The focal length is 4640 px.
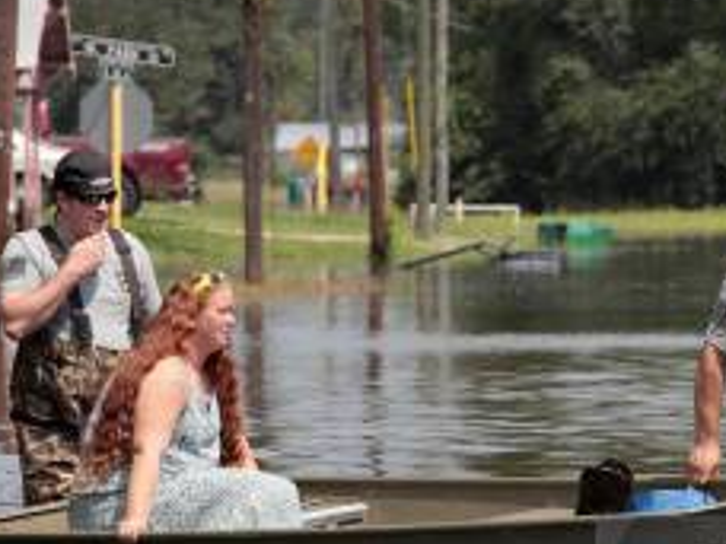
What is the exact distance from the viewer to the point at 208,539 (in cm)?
1719

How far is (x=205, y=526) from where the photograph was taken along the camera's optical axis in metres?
17.6

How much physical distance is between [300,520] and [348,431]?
1186 centimetres

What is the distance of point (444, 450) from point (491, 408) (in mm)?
4956

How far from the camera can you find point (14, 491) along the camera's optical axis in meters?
24.7

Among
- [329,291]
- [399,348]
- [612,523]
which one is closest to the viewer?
[612,523]

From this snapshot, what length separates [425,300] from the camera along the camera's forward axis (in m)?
59.5

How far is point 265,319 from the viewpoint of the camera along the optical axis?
5152 centimetres

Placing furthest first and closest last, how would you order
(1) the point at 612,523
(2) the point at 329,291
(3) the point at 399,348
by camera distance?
1. (2) the point at 329,291
2. (3) the point at 399,348
3. (1) the point at 612,523

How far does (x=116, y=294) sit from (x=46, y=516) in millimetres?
940

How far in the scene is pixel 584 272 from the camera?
74925 millimetres

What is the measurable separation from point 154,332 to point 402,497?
2.66 m

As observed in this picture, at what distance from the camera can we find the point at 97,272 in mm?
18286

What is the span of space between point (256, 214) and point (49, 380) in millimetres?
49028

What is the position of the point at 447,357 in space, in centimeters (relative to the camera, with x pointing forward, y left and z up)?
(4146, -75, -77)

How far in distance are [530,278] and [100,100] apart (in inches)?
955

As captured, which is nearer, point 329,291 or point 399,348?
point 399,348

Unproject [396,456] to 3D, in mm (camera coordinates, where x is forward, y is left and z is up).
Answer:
(27043, -195, -1078)

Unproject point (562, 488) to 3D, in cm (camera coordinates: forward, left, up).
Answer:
(1899, -82, -89)

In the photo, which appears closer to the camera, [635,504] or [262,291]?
[635,504]

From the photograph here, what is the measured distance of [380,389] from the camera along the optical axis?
3543 cm

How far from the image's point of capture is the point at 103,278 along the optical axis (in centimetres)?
1838

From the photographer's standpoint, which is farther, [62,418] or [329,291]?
[329,291]
